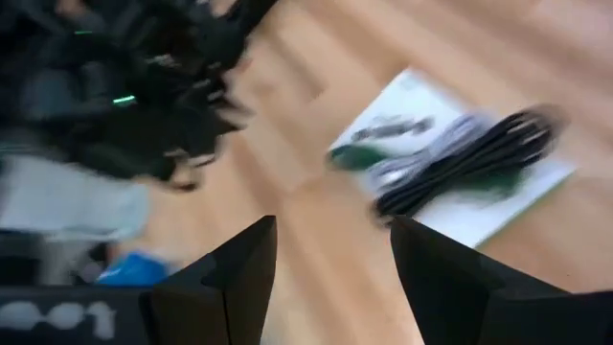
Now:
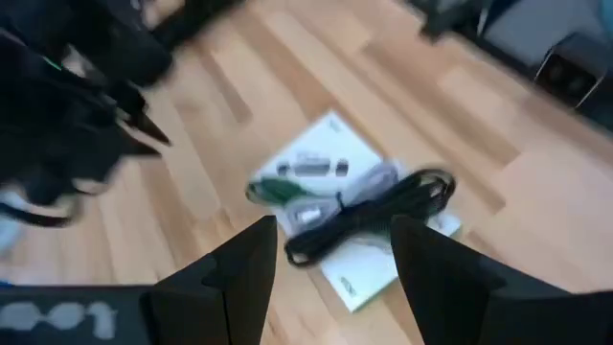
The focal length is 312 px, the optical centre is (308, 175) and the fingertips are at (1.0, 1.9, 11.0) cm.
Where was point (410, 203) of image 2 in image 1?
[497, 154]
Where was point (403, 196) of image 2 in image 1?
[489, 148]
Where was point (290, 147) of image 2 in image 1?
[364, 112]
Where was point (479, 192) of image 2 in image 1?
[592, 129]
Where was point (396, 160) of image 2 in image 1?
[485, 107]
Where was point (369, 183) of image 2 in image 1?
[452, 138]
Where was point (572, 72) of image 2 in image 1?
out of view
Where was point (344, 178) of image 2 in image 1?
[429, 134]
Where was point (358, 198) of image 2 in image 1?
[442, 154]
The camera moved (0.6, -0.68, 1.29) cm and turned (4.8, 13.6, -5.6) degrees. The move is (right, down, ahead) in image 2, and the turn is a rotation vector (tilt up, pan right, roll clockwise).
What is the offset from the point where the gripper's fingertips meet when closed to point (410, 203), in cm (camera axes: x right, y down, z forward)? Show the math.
Same point in image 1: (497, 154)
Lens distortion: small
With the camera's turn undone = (497, 154) rotated by (-4.8, -13.6, 5.6) degrees = (407, 194)
Disparity in y = 194 - 203 = -9 px, too small to triangulate
Depth by eye ≈ 24.1 cm
Right of the camera = (x - centre x) * depth / focal length = (410 - 308) * 24.1 / 312 = 7.9 cm
Down from the camera = (y - centre y) * depth / focal length = (203 - 175) * 24.1 / 312 = 2.2 cm
From the fingertips = (right, down, depth) - fingertips = (7.9, 2.2, 24.1) - (1.0, 1.9, 11.0) = (6.9, 0.3, 13.1) cm
Would the fingertips close on that exact spot? no
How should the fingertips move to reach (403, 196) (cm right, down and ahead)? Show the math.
Same point in image 1: (489, 148)
Lens distortion: small
With the camera's turn undone = (489, 148) rotated by (-4.8, -13.6, 5.6) degrees = (401, 188)
Disparity in y = 188 - 196 = -8 px, too small to triangulate
Depth by eye ≈ 24.3 cm
Right of the camera = (x - centre x) * depth / focal length = (403 - 308) * 24.3 / 312 = 7.4 cm
Down from the camera = (y - centre y) * depth / focal length = (196 - 175) * 24.3 / 312 = 1.6 cm
From the fingertips = (right, down, depth) - fingertips = (7.4, 1.6, 24.3) - (1.0, 1.9, 11.0) = (6.4, -0.3, 13.3) cm
Would the fingertips close on that exact spot? no
